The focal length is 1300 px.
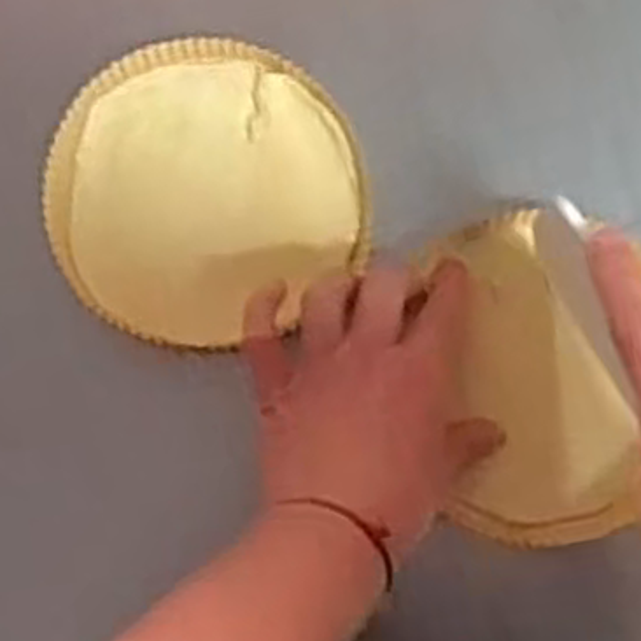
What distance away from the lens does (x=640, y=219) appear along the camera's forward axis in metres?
0.613

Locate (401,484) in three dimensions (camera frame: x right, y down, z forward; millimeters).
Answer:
(32, 66, 526)

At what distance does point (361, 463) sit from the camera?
525 mm

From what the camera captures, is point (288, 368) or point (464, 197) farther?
point (464, 197)

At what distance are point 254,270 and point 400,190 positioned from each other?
7.8 cm

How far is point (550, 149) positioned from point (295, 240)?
0.422 feet

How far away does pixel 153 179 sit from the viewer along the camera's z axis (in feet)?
1.986

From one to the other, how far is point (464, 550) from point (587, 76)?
23.1cm

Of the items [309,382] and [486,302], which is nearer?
[309,382]

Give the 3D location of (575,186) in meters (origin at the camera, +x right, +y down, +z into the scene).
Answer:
(0.119, -0.063, 0.614)

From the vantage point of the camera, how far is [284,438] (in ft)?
1.751

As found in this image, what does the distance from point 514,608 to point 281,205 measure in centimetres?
21.1

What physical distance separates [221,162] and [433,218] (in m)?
0.103

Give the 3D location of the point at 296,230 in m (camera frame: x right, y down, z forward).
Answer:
(-0.011, -0.042, 0.610)

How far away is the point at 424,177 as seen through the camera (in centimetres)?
61.6

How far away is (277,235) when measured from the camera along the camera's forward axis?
0.611m

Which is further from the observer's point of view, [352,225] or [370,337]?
[352,225]

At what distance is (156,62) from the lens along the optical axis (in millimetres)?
607

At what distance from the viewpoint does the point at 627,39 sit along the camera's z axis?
2.044 feet

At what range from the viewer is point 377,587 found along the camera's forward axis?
484 millimetres

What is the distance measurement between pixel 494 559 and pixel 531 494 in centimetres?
3.4
